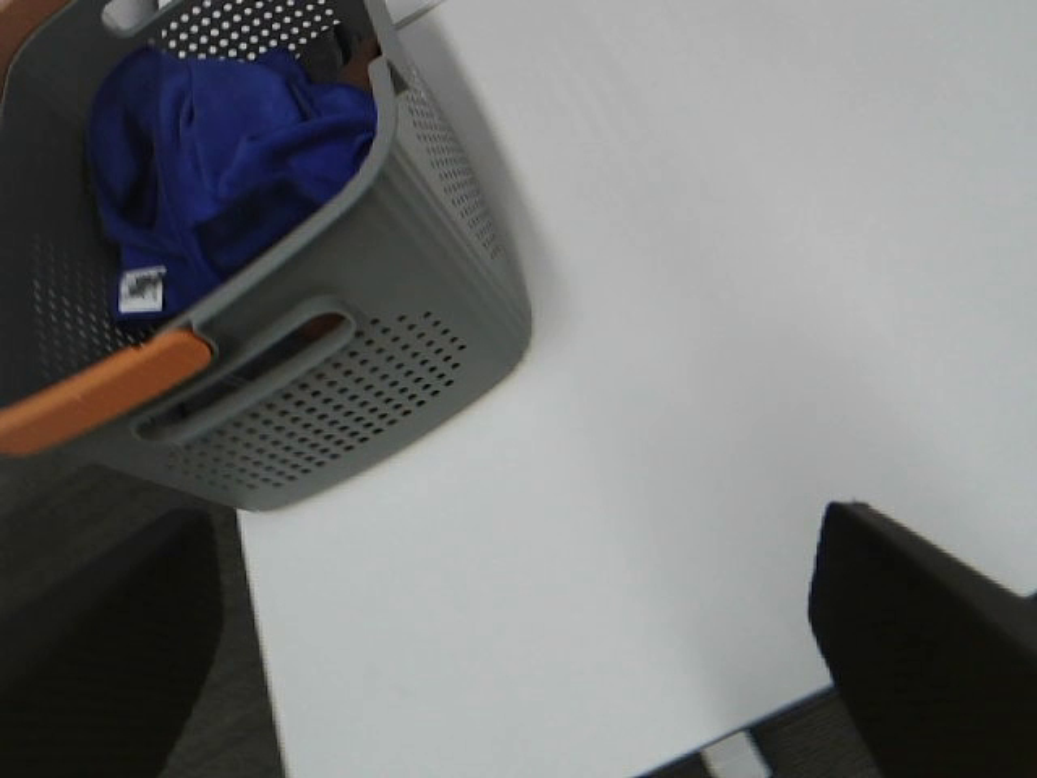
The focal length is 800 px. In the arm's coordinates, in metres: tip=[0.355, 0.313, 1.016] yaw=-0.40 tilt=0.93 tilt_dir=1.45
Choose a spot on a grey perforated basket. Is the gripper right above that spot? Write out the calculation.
Grey perforated basket: pixel (375, 373)
Spot straight below the gripper: (726, 734)
Gap right in the picture ~ -0.151 m
Gap up in the picture ~ 0.167 m
Picture right, in the arm's axes = (cos(yaw), sin(yaw)) = (cos(-0.40), sin(-0.40)) = (0.921, -0.389)
Picture up, in the arm's axes = (-sin(yaw), cos(yaw)) = (0.389, 0.921)
Move = gap right * picture right + gap up * picture up = -0.151 * (0.921, -0.389) + 0.167 * (0.389, 0.921) = (-0.074, 0.213) m
Target = tip + move = (0.355, 0.313) + (-0.074, 0.213) = (0.281, 0.526) m
Distance to move = sqrt((-0.074)**2 + 0.213**2) = 0.225 m
Lined up (within 0.02 m)? 0.225 >= 0.02, so no
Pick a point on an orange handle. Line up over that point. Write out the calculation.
Orange handle: pixel (98, 397)
Spot straight below the gripper: (726, 734)
Gap right in the picture ~ -0.230 m
Gap up in the picture ~ 0.122 m
Picture right, in the arm's axes = (cos(yaw), sin(yaw)) = (cos(-0.40), sin(-0.40)) = (0.921, -0.389)
Picture up, in the arm's axes = (-sin(yaw), cos(yaw)) = (0.389, 0.921)
Move = gap right * picture right + gap up * picture up = -0.230 * (0.921, -0.389) + 0.122 * (0.389, 0.921) = (-0.164, 0.202) m
Target = tip + move = (0.355, 0.313) + (-0.164, 0.202) = (0.191, 0.515) m
Distance to move = sqrt((-0.164)**2 + 0.202**2) = 0.260 m
Already lined up (within 0.02 m)? 0.260 >= 0.02, so no
